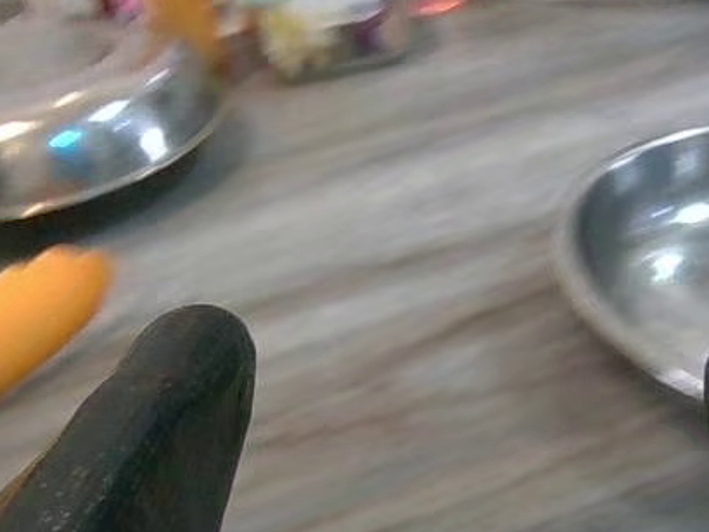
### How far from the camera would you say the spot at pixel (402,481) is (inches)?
7.1 inches.

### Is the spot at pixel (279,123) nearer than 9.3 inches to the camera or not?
No.

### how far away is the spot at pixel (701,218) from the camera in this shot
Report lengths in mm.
232 millimeters.

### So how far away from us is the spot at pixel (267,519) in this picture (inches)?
7.0 inches.

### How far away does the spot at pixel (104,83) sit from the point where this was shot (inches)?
12.6 inches.

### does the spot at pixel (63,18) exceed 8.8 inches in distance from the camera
Yes.

